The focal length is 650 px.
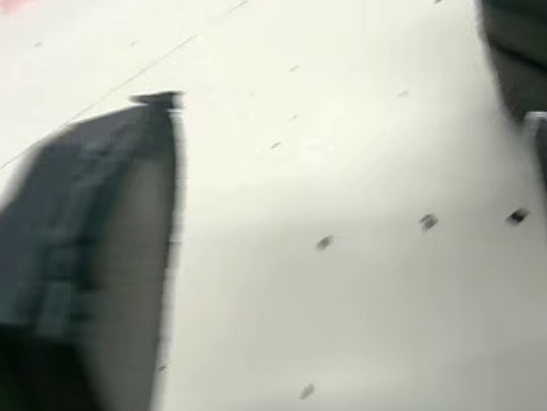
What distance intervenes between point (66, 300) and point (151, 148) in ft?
0.09

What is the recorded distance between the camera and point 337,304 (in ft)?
0.41

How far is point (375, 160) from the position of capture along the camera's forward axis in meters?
0.15

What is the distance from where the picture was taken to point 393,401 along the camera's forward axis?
4.13 inches

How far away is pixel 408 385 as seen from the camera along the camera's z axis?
10.6 cm

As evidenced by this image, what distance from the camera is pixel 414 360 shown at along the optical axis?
0.355 feet

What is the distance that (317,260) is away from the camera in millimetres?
134

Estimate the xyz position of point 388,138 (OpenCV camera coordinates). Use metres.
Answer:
(0.027, -0.016, 0.152)

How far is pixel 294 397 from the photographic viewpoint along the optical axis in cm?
11.2

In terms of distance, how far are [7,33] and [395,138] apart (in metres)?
0.22

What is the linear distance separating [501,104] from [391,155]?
0.089 ft

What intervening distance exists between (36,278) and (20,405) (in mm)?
12

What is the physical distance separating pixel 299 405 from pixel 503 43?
0.08 m

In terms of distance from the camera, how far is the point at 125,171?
7.4 cm

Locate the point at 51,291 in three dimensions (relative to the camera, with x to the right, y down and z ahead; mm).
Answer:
(-20, 8, 61)

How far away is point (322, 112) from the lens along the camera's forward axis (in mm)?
168

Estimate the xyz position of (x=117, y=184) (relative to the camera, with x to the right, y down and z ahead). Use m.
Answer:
(-0.017, -0.002, 0.071)
